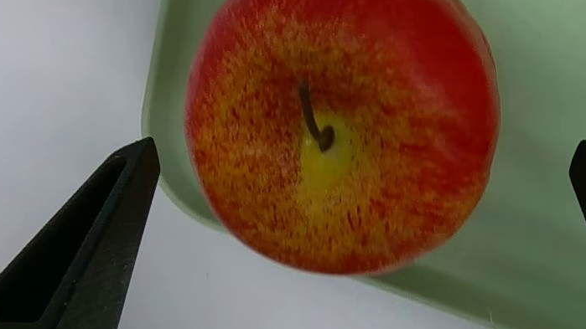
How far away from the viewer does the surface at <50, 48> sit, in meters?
0.215 meters

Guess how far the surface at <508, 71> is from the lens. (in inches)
6.6 inches

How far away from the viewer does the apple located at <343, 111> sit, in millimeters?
117 millimeters

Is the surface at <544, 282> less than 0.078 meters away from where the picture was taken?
nope

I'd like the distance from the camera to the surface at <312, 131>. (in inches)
4.7 inches

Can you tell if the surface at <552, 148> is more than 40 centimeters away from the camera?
nope

